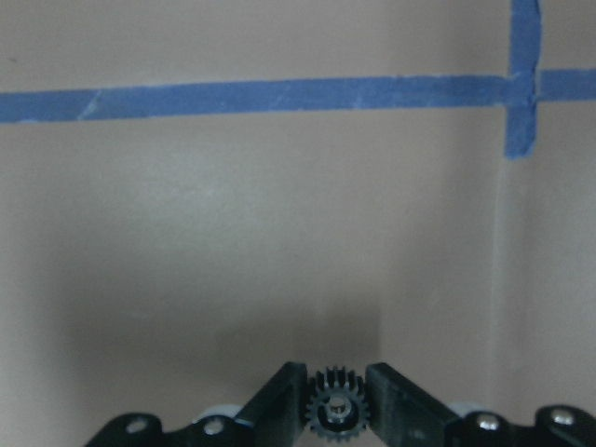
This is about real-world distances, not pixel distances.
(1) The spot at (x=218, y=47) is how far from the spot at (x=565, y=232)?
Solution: about 5.3 in
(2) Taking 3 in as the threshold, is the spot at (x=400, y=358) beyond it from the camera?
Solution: yes
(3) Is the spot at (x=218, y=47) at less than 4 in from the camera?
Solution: no
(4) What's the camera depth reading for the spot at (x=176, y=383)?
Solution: about 6.4 in
